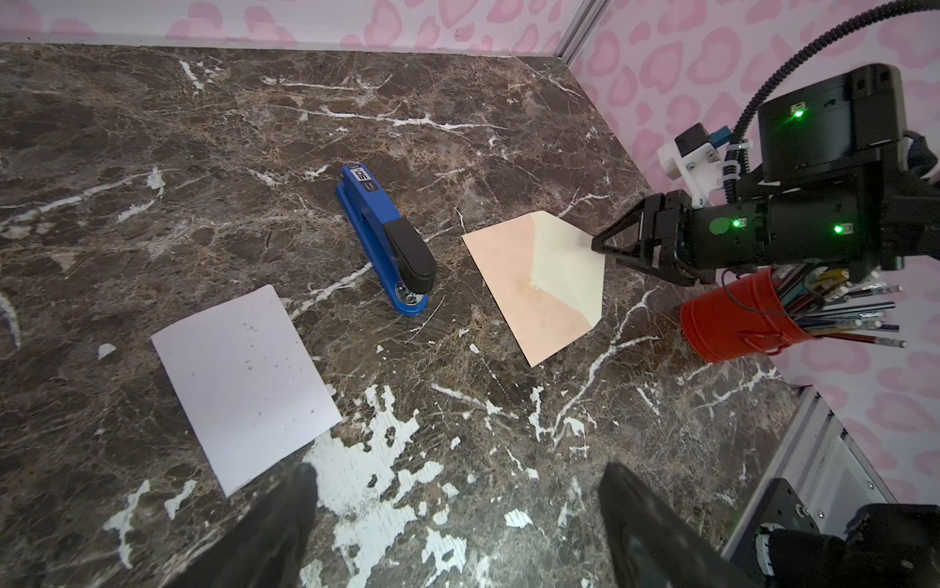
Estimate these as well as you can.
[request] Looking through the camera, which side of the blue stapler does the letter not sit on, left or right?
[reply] Right.
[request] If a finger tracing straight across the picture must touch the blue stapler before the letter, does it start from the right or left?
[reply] Right.
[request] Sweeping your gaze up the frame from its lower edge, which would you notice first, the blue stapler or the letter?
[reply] The letter.
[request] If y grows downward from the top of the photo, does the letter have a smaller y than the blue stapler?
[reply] No.
